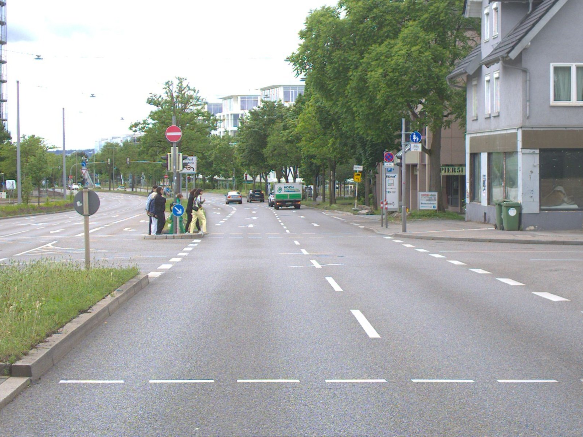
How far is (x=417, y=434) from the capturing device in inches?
316

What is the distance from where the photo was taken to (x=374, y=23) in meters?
60.7

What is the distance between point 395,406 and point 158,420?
1756 millimetres

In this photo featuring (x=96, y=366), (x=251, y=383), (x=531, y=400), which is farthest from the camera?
(x=96, y=366)

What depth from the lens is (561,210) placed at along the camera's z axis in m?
43.8

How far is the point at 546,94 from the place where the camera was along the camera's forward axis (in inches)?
1718

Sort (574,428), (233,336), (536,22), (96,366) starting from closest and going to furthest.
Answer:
(574,428), (96,366), (233,336), (536,22)

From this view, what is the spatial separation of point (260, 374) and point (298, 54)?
178 ft

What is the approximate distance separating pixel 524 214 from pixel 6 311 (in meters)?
33.8

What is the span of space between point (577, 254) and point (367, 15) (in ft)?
100

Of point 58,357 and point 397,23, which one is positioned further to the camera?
point 397,23

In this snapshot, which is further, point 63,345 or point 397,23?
point 397,23

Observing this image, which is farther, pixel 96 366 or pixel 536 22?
pixel 536 22

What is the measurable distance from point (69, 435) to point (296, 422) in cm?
153

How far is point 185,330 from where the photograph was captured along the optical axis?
1389 cm

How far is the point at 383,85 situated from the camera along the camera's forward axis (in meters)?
59.0

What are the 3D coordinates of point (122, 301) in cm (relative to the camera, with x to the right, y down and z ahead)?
(-208, 102, 1538)

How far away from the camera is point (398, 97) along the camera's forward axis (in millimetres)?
59442

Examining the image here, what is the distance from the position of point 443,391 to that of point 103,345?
3978 millimetres

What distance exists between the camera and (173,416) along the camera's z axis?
8.58m

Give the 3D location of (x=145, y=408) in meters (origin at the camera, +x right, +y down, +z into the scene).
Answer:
(-1.04, 1.34, 8.88)

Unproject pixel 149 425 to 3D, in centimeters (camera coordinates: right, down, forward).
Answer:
(-95, 137, 831)

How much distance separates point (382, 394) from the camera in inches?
376
